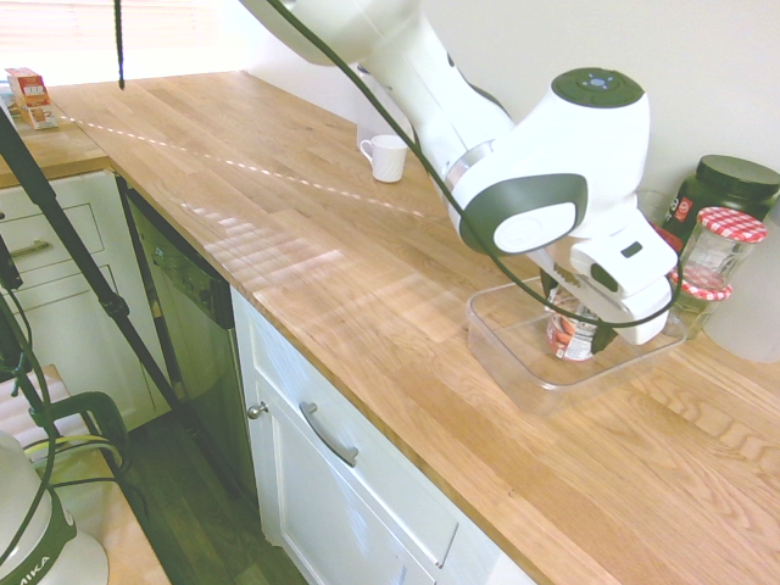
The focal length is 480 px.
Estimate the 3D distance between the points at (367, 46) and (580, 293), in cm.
37.1
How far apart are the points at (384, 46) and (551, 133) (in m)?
0.154
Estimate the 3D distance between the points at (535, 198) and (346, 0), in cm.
20.3
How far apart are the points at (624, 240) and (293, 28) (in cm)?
34.3
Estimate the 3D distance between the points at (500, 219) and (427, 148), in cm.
12.8
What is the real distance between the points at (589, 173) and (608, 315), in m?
0.184
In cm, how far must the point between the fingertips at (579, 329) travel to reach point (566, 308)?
3.5
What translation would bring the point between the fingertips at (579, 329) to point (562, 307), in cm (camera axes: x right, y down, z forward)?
-1.8, -2.8, 1.3
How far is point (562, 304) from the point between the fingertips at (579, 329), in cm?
4.0
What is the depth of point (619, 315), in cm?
48.9
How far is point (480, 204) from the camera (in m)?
0.387
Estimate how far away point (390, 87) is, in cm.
41.2
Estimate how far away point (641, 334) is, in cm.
47.0
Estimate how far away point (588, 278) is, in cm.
51.2
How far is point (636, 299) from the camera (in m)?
0.449
